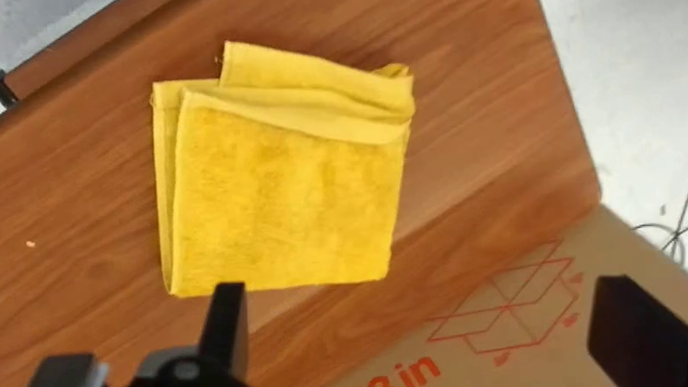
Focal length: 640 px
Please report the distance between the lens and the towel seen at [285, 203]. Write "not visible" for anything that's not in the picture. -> Depth: 47.5 centimetres.
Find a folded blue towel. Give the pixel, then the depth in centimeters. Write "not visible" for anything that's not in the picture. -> not visible
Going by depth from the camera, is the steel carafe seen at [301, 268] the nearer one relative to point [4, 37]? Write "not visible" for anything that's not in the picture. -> not visible
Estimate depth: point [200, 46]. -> It's 42.5 centimetres away.
